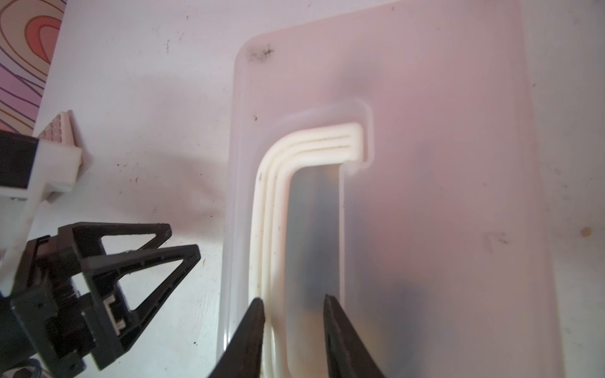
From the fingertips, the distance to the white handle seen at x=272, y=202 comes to 4.6 centimetres.
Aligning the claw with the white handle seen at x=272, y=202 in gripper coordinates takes 0.8 centimetres to the left and 3.4 centimetres up.
